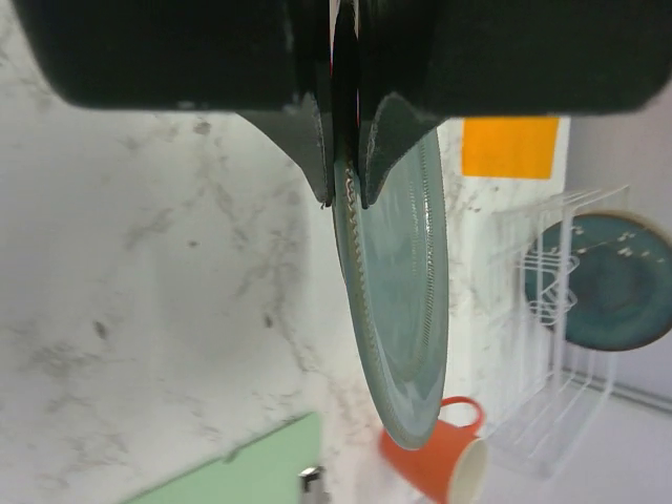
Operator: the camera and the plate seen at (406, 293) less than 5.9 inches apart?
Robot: No
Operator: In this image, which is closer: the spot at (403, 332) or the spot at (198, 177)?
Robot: The spot at (403, 332)
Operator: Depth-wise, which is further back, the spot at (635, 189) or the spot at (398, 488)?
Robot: The spot at (635, 189)
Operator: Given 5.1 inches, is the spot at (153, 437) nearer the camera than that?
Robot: No
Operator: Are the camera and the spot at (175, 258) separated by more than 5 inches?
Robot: Yes
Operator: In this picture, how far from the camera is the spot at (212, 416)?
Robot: Roughly 12.7 inches
